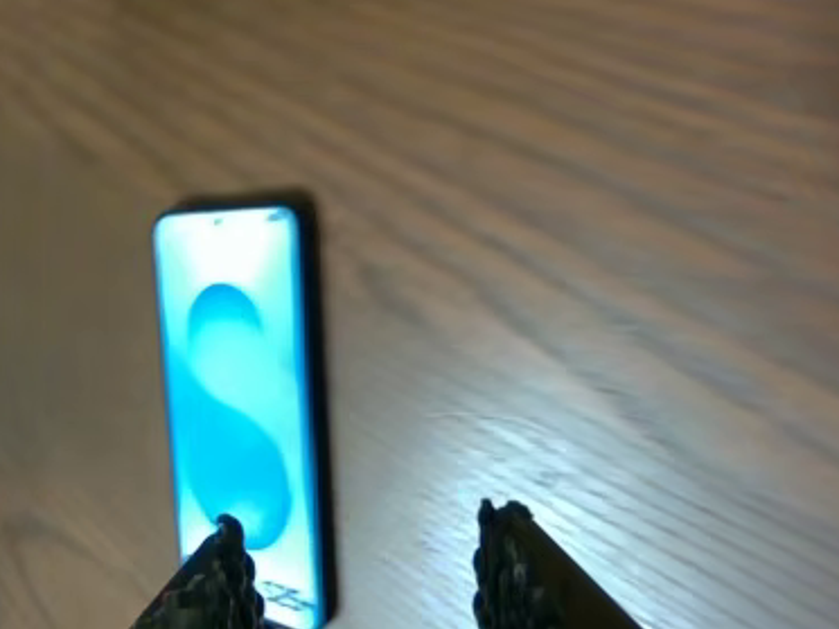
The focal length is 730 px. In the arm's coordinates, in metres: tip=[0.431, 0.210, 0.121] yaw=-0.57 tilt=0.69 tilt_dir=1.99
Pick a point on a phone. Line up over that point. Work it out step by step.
Phone: pixel (237, 260)
Going straight down, the gripper lands at: (612, 415)
Offset right in the picture: about -0.130 m
Offset up in the picture: about 0.043 m
Picture right, in the arm's axes = (cos(yaw), sin(yaw)) = (cos(-0.57), sin(-0.57)) = (0.842, -0.540)
Picture up, in the arm's axes = (-sin(yaw), cos(yaw)) = (0.540, 0.842)
Move = offset right * picture right + offset up * picture up = -0.130 * (0.842, -0.540) + 0.043 * (0.540, 0.842) = (-0.086, 0.106) m
Target = tip + move = (0.431, 0.210) + (-0.086, 0.106) = (0.345, 0.316) m
Length of the move = sqrt((-0.086)^2 + 0.106^2) = 0.136 m
Lined up before the move (within 0.02 m)? 0.136 >= 0.02, so no
